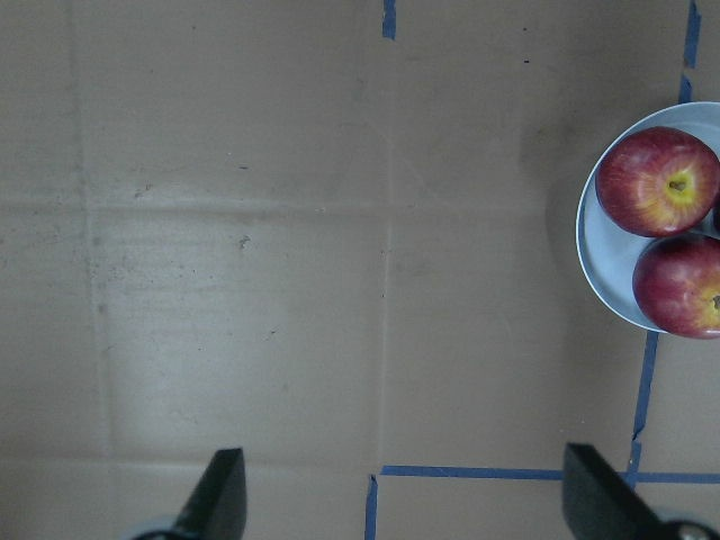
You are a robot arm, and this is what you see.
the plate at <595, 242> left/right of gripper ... right
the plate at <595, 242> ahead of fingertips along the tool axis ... 27.4 centimetres
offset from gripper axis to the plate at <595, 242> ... right 17.6 centimetres, up 5.4 centimetres
